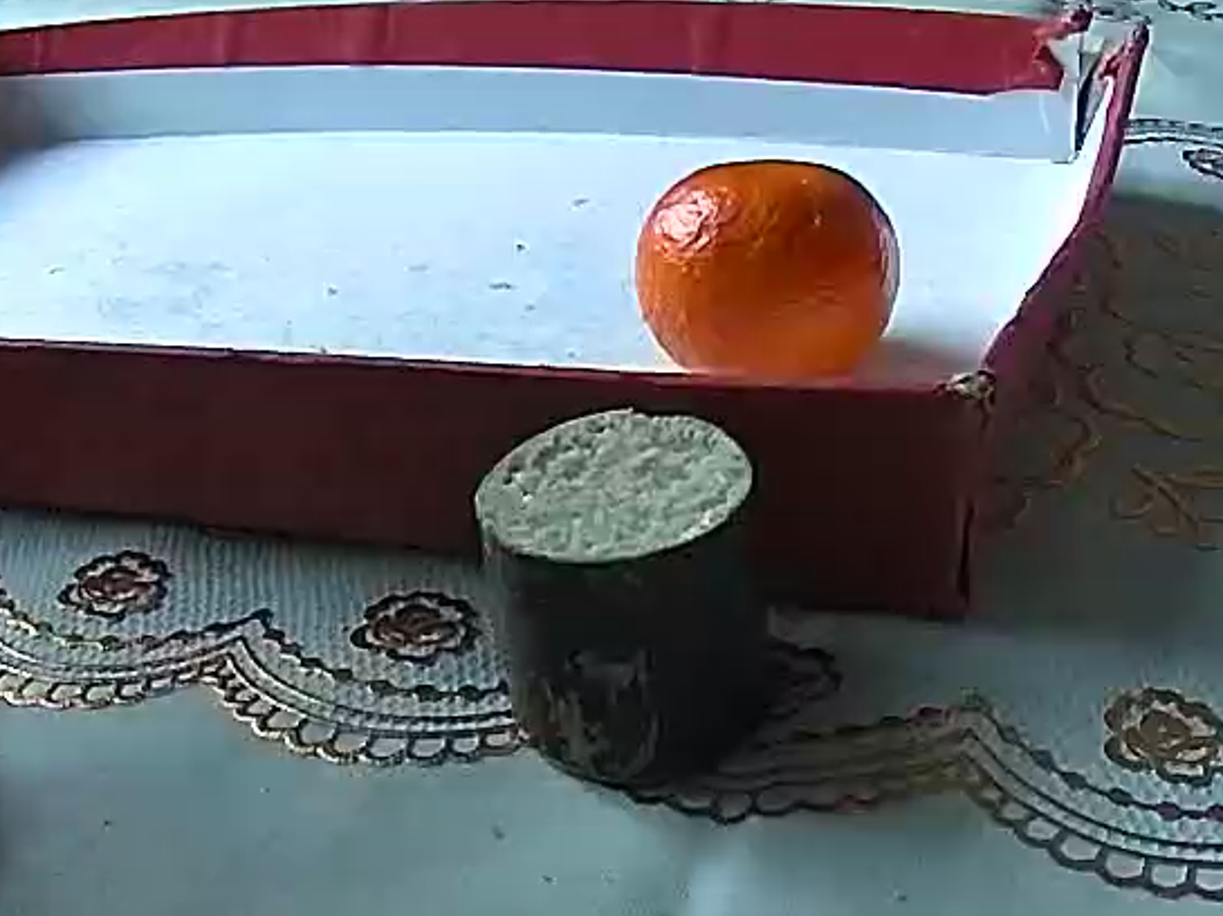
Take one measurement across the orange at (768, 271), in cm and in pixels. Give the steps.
True span ≈ 4.3 cm
Opposite edges: (633, 271), (900, 271)
Span in the image = 900 - 633 = 267 px
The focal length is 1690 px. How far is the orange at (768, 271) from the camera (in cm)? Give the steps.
Depth = focal length · true span / span in the image = 1690 · 4.3 / 267 = 27.2 cm
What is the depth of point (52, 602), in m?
0.242
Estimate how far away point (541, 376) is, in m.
0.216
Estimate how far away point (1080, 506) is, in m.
0.257
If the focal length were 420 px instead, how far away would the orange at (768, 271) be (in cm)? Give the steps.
Depth = focal length · true span / span in the image = 420 · 4.3 / 267 = 6.8 cm
